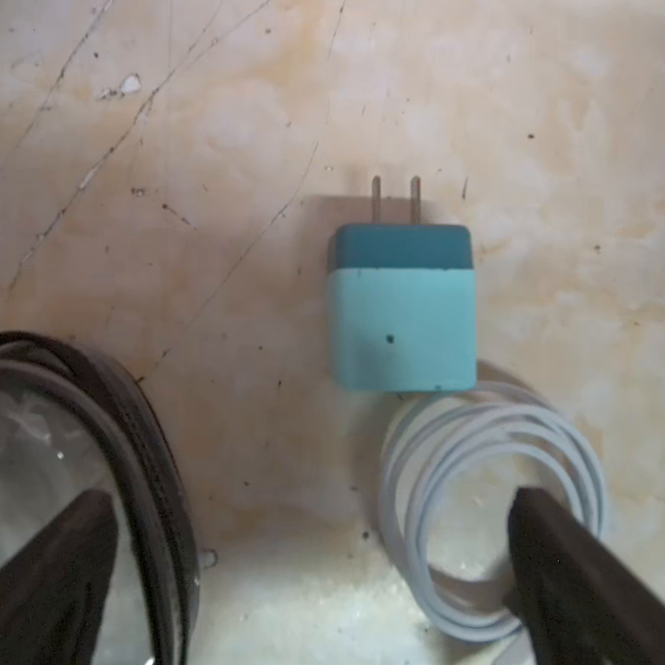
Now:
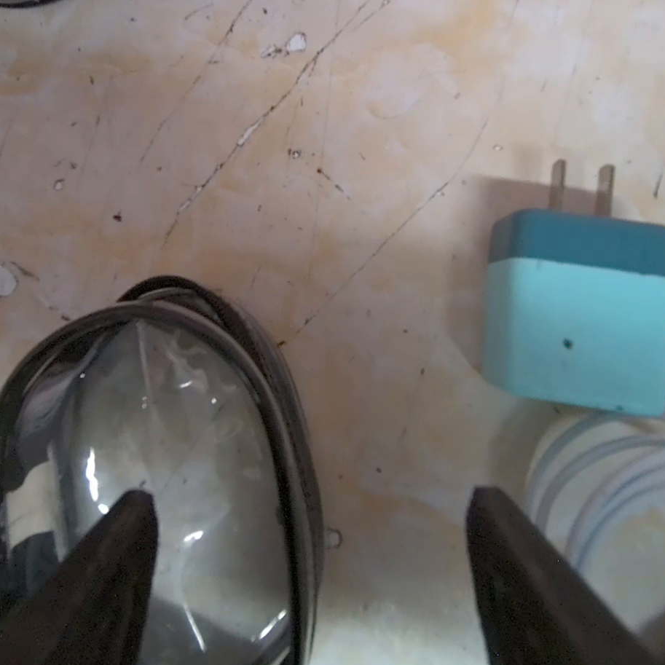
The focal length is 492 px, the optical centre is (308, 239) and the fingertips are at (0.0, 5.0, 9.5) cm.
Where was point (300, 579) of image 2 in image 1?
[161, 621]
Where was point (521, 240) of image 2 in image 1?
[344, 253]
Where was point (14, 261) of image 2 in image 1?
out of view
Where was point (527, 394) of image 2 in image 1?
[363, 389]
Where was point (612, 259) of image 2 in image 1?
[420, 260]
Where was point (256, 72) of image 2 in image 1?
[92, 115]
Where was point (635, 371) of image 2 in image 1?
[447, 353]
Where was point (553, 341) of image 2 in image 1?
[378, 338]
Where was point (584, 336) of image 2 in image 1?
[403, 330]
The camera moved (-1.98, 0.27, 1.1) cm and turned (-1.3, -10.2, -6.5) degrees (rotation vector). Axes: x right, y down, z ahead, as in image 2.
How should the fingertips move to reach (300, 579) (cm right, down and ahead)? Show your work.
Match in image 1: (161, 621)
Lens distortion: small
With the camera's turn undone = (161, 621) rotated by (1.3, 10.2, 6.5) degrees = (215, 575)
Disparity in x = 215 − 300 = -85 px
Pixels from centre = 215 − 308 = -93 px
Depth = (focal length × move right − pixels from centre × move ahead) ÷ disparity = (492 × (-1.98) − (-93) × 1.1) ÷ (-85) = (-974.16 − (-102.3)) ÷ (-85) = -871.86 ÷ (-85) = 10.3 cm
Right of the camera ≈ -0.2 cm
Down from the camera ≈ 6.7 cm
From the fingertips = (right, down, depth) − fingertips = (-0.2, 6.7, 10.3) − (0.0, 5.0, 9.5) = (-0.2, 1.7, 0.8) cm
Would closing now pinch that exact spot? no
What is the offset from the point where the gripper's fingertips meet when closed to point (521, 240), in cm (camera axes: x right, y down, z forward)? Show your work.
Match in image 1: (344, 253)
Lens distortion: small
With the camera's turn undone = (344, 253) rotated by (1.3, 10.2, 6.5) degrees = (433, 251)
Disparity in x = 433 − 521 = -88 px
Pixels from centre = 433 − 308 = 125 px
Depth = (focal length × move right − pixels from centre × move ahead) ÷ disparity = (492 × (-1.98) − 125 × 1.1) ÷ (-88) = (-974.16 − 137.5) ÷ (-88) = -1111.66 ÷ (-88) = 12.6 cm
Right of the camera = (x − centre x) × depth ÷ focal length = (521 − 308) × 12.6 ÷ 492 = 5.5 cm
Down from the camera = (y − centre y) × depth ÷ focal length = (240 − 239) × 12.6 ÷ 492 = 0.0 cm
From the fingertips = (right, down, depth) − fingertips = (5.5, 0.0, 12.6) − (0.0, 5.0, 9.5) = (5.5, -5.0, 3.1) cm
Would closing now pinch that exact spot? no
